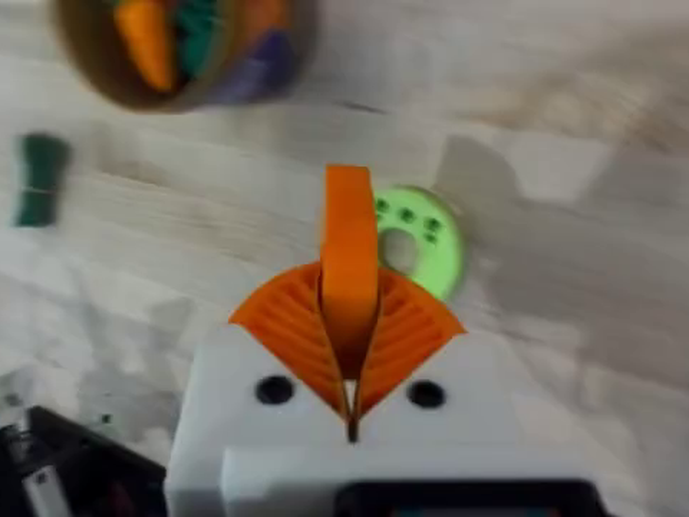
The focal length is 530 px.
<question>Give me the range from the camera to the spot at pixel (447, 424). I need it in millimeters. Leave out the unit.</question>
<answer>123</answer>
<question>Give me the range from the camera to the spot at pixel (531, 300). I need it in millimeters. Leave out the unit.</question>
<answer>355</answer>
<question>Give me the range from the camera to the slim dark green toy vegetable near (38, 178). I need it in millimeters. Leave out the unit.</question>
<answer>491</answer>
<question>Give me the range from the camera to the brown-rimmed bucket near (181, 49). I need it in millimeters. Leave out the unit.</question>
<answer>332</answer>
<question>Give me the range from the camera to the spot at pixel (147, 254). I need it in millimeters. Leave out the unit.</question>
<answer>484</answer>
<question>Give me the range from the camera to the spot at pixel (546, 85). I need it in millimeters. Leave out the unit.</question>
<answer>323</answer>
